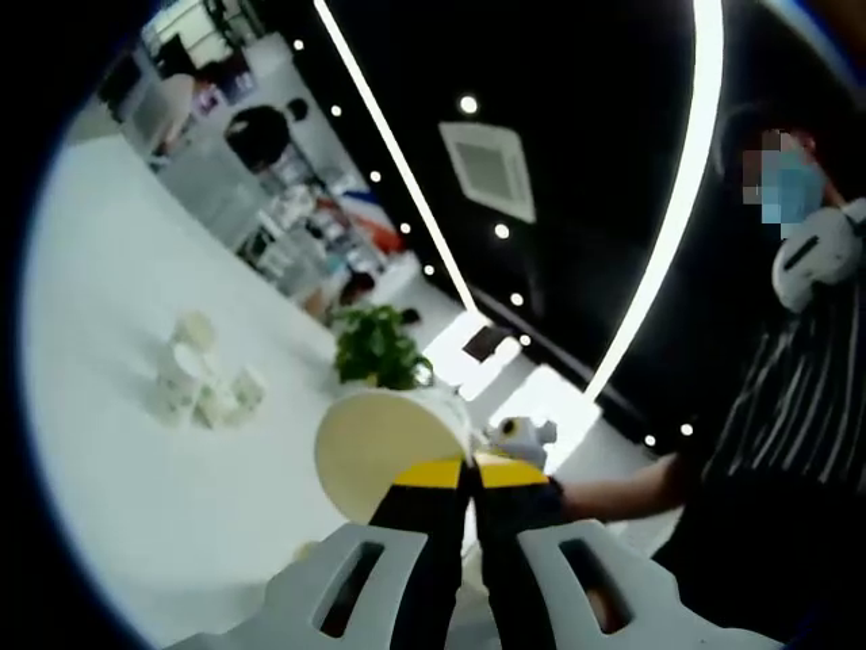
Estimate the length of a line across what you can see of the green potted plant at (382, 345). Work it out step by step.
True size ≈ 23.8 cm
Edges: (337, 345), (417, 345)
Size in pixels = 417 − 337 = 80 px
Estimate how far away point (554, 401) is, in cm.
513.0
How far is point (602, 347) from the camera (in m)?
3.73
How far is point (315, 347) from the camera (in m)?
0.98
